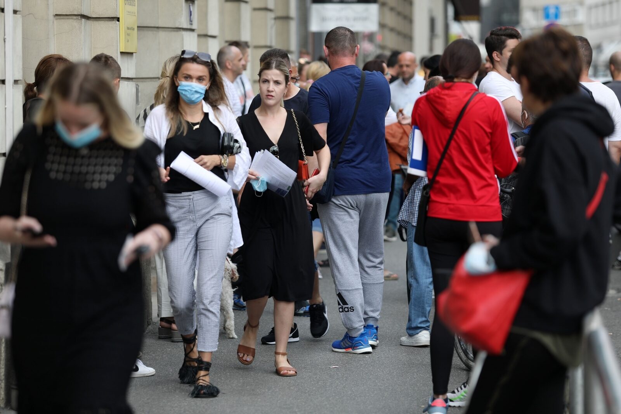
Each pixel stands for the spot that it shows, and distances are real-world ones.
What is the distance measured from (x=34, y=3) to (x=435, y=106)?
7890 mm

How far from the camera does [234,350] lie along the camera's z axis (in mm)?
12844

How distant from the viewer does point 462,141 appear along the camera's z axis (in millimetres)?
9320

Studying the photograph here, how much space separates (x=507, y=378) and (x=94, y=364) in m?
1.43

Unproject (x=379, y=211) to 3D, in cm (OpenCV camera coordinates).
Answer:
(49, 3, 1280)

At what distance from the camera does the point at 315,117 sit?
12.4 metres

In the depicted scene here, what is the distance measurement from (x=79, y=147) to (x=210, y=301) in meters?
4.43

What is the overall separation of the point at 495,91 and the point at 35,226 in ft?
24.3

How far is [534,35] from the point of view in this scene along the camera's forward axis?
6582 mm

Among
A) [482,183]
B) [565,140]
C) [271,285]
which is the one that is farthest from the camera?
[271,285]

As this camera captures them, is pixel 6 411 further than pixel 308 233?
No

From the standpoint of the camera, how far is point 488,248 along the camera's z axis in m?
6.31

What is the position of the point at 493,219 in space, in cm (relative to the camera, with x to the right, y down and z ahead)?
(95, 6, 937)

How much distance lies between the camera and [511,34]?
14.0 m

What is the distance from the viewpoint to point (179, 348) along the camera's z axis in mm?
12898

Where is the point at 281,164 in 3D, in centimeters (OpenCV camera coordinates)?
(-18, -26, 1094)

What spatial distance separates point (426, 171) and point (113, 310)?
373 centimetres

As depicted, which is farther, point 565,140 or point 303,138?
point 303,138

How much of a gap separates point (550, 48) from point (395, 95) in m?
19.1

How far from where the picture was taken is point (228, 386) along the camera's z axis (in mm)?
11062

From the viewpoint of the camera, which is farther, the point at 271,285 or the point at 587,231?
the point at 271,285

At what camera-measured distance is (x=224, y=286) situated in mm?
13000

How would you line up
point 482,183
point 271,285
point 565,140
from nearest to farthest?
1. point 565,140
2. point 482,183
3. point 271,285
